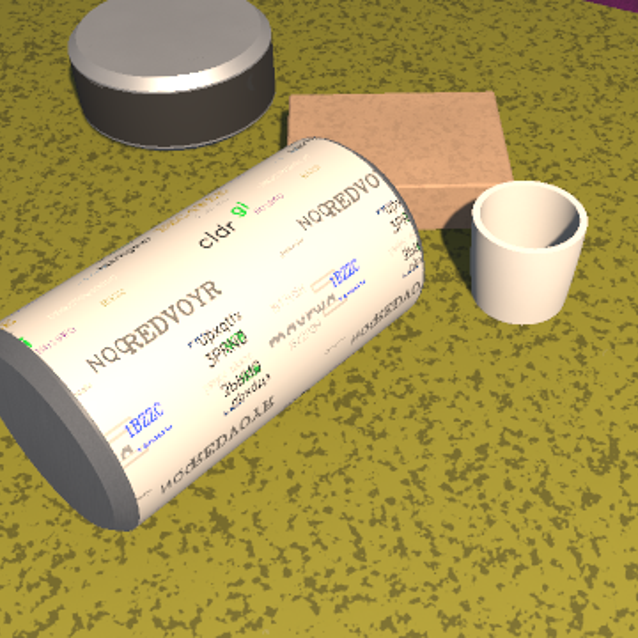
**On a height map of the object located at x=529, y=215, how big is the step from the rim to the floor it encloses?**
1.2 inches

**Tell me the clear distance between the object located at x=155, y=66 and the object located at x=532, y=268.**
4.8 inches

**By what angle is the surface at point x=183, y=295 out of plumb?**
70°

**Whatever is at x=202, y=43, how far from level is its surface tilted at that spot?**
0°

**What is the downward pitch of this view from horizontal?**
45°

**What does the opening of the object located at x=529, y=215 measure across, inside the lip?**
1.3 inches

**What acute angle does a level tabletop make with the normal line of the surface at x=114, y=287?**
86°

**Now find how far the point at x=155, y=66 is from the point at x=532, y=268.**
7.0 inches

